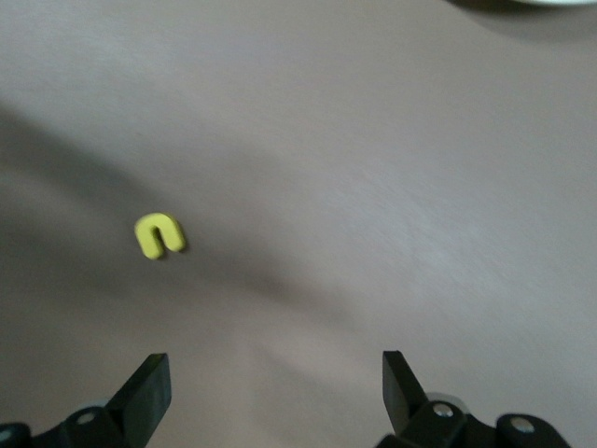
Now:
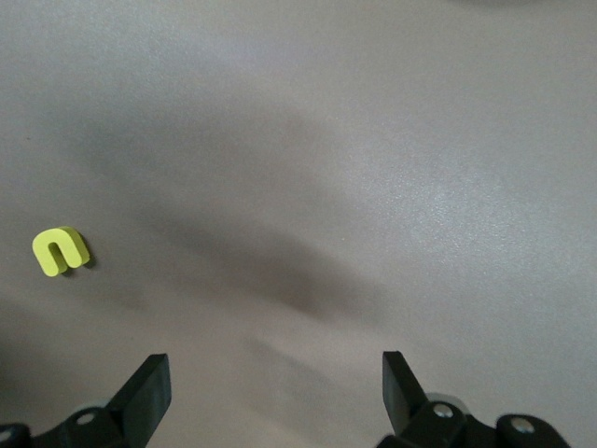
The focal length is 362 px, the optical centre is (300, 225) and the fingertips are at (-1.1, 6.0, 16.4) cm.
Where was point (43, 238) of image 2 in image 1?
[145, 221]
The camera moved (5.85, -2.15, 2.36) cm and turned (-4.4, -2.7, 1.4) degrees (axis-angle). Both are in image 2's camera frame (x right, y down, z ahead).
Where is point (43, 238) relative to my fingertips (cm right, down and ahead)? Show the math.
Same point in image 1: (145, 221)
Lens distortion: small
Corrected for the turn = (145, 221) rotated by (4.4, 2.7, -1.4) degrees = (164, 197)
Shift in x = 164 - 43 = 121 px
Pixels from centre = 164 - 300 = -136 px
Depth = (focal length × move right - pixels from centre × move ahead) / shift = (362 × 5.85 - (-136) × 2.36) / 121 = (2117.7 - (-320.96)) / 121 = 2438.66 / 121 = 20.2 cm
Right of the camera ≈ -14.5 cm
Down from the camera ≈ 0.7 cm
Offset = (right, down, depth) - fingertips = (-14.5, 0.7, 20.2) - (-1.1, 6.0, 16.4) = (-13.4, -5.3, 3.8) cm
Between the fingers? no
